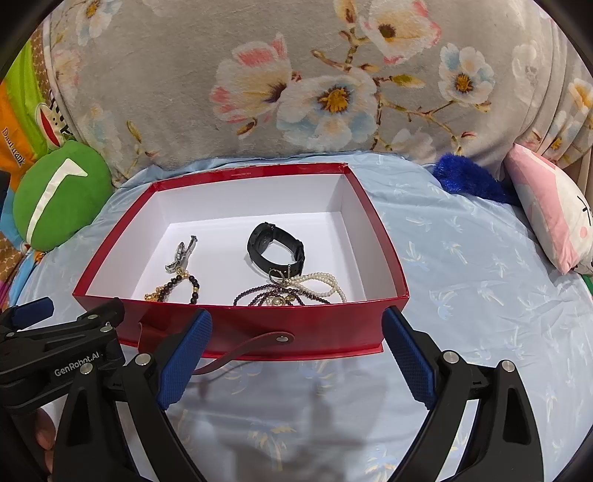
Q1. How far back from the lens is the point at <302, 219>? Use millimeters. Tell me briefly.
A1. From where the picture was taken, the point at <302, 219> is about 373 mm away.

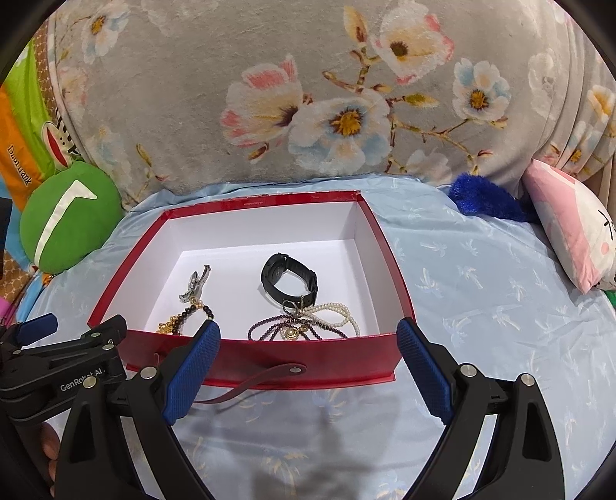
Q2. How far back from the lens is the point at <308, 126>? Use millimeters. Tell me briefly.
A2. From where the picture was taken, the point at <308, 126> is about 434 mm away.

